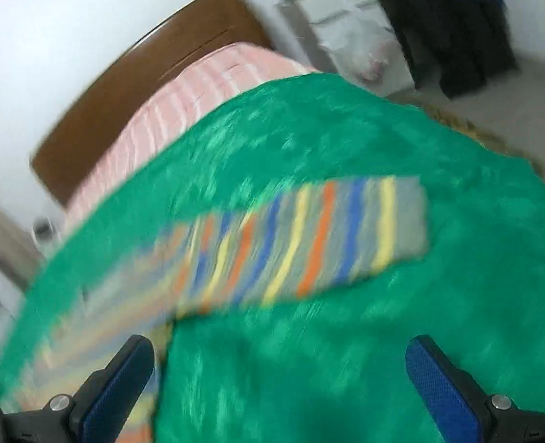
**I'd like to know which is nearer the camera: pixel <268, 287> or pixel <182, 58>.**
Pixel <268, 287>.

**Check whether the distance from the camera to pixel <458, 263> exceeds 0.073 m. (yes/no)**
Yes.

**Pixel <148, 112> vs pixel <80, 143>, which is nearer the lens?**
Pixel <148, 112>.

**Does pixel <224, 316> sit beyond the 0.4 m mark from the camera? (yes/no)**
No.

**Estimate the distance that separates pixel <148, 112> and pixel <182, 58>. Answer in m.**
~0.45 m.

